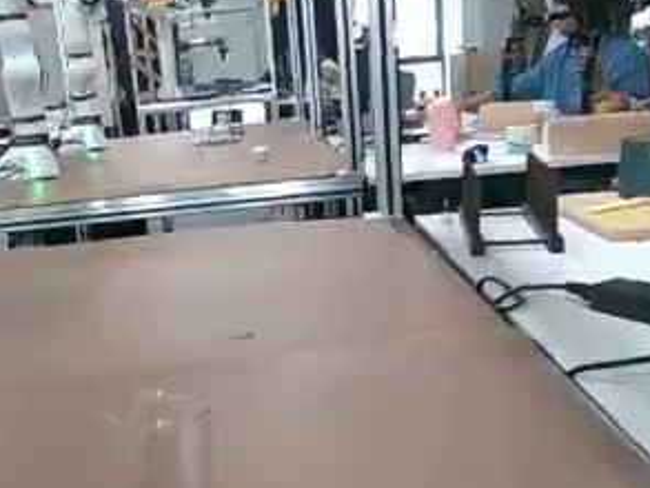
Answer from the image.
Say the depth of the point at 167,120. [m] Around 6.49 m
The point at 227,74 is less than 10 m from camera, true? (yes/no) Yes
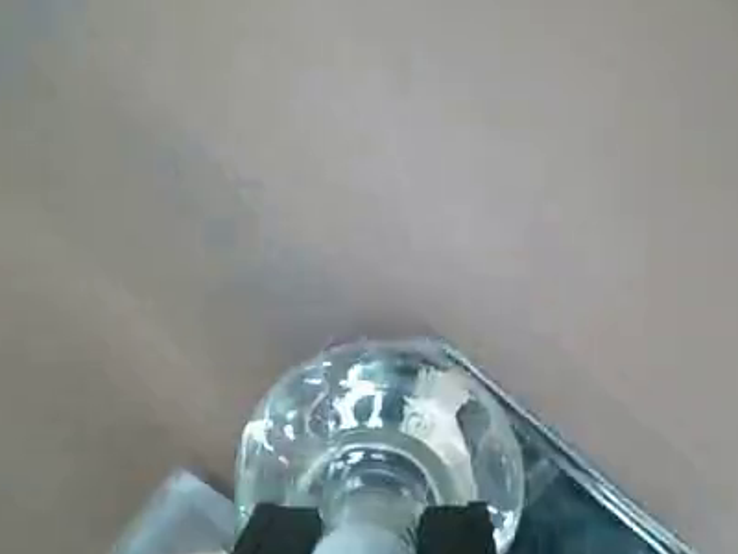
Say the depth of the point at 318,314. [m] Around 0.37 m
The point at 737,176 is less than 0.7 m from camera, true? (yes/no) Yes
